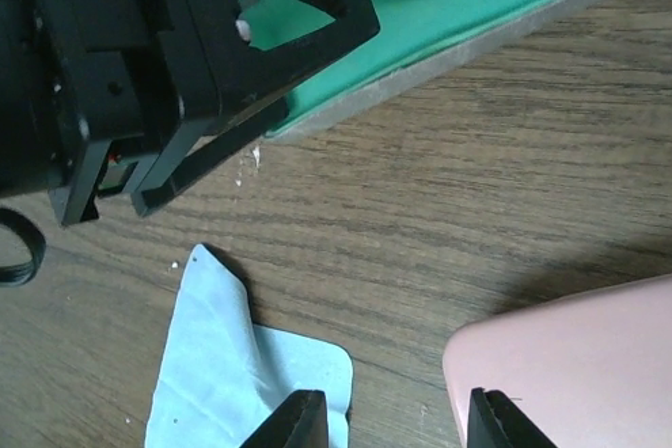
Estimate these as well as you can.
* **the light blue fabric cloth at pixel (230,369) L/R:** left
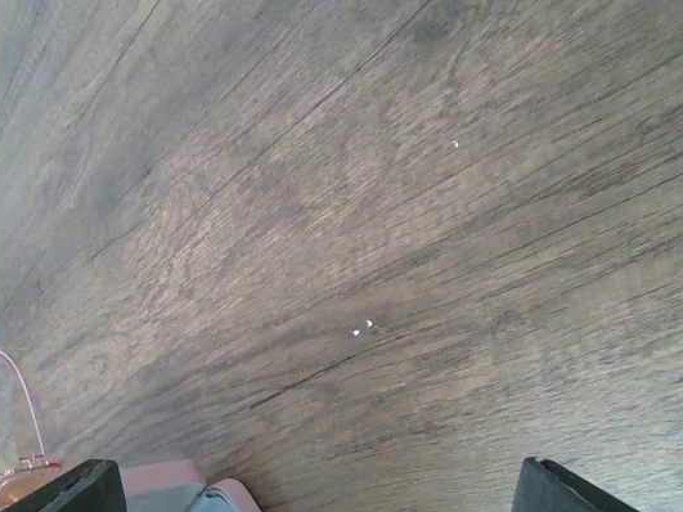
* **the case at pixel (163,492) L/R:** left
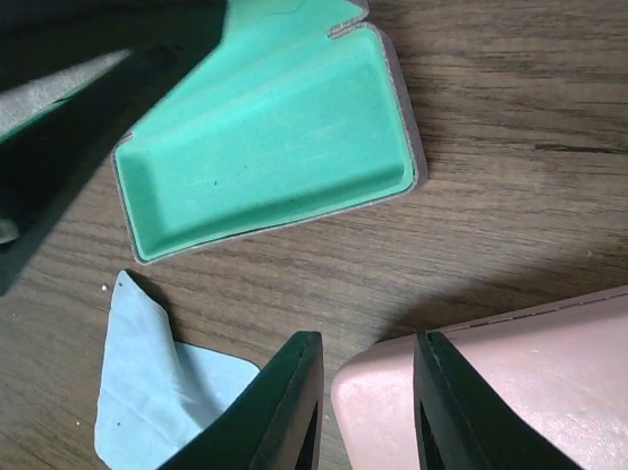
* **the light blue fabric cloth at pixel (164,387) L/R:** left
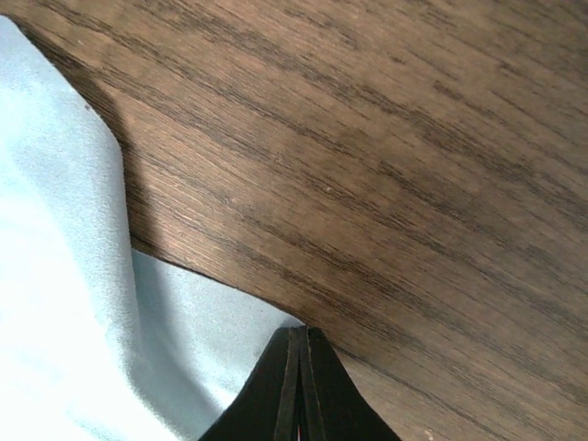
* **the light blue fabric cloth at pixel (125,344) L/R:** left
